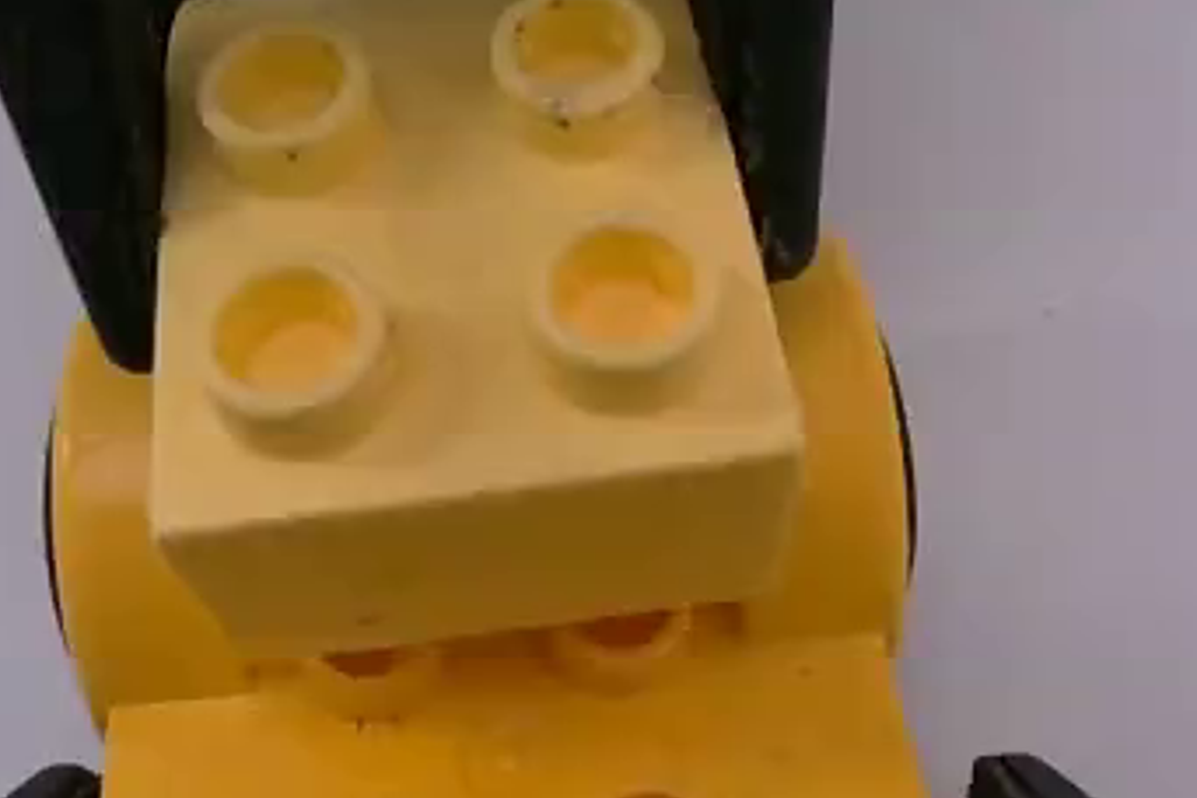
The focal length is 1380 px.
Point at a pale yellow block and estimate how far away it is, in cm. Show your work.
Pixel: (414, 306)
Endpoints: (159, 338), (757, 265)
Size in pixels = sqrt((757 - 159)^2 + (338 - 265)^2) = 602 px
Real size: about 3.2 cm
Distance = focal length * real size / size in pixels = 1380 * 3.2 / 602 = 7.3 cm
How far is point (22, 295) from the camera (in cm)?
14.0
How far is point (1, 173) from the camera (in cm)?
15.0
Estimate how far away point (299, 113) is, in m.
0.082
